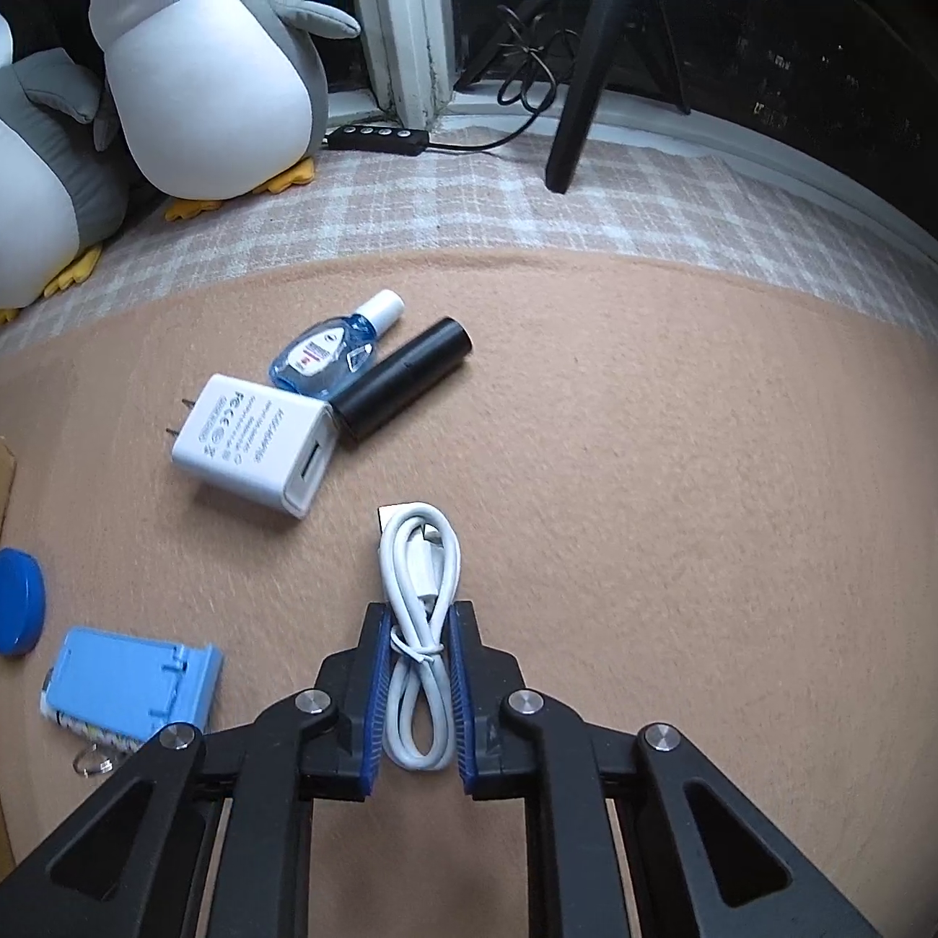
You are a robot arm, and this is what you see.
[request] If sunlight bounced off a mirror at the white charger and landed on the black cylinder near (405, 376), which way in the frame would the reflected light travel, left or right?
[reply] right
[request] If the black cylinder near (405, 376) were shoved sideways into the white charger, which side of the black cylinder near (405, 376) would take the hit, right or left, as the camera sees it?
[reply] left
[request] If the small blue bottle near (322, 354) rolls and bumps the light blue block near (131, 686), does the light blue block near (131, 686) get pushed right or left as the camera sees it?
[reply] left
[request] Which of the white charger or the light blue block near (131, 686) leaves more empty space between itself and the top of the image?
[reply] the light blue block
